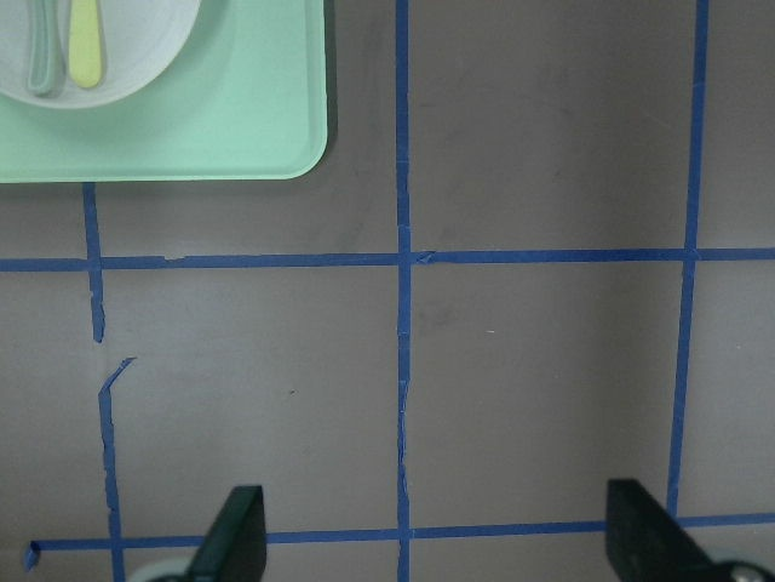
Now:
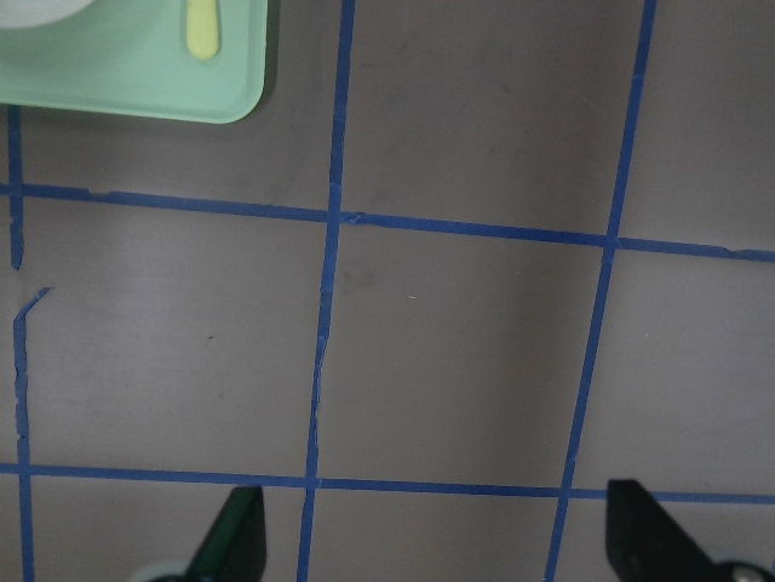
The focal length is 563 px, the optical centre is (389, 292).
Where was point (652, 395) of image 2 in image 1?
[751, 410]
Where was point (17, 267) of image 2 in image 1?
[99, 340]
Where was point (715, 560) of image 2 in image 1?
on the gripper
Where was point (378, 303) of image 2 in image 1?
[457, 341]
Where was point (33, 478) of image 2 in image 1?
[125, 552]
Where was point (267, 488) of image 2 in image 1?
[359, 542]
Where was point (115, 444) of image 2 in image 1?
[204, 509]
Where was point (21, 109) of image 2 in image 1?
[96, 185]
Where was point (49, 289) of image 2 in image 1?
[131, 358]
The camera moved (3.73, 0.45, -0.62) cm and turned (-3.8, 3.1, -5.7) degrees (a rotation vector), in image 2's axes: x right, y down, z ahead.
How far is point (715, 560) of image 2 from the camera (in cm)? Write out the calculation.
Match in image 1: it moves with the camera, so can't triangulate
Depth ≈ 55.8 cm
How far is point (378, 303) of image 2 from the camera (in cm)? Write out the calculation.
Match in image 1: (457, 341)
Lens distortion: small
Corrected for the turn = (457, 341) rotated by (3.8, -3.1, 5.7) degrees = (423, 308)
Disparity in x = 423 − 378 = 45 px
Pixels from centre = 423 − 389 = 34 px
Depth = (focal length × move right − pixels from centre × move ahead) ÷ disparity = (563 × 3.73 − 34 × (-0.62)) ÷ 45 = (2099.99 − (-21.08)) ÷ 45 = 2121.07 ÷ 45 = 47.1 cm
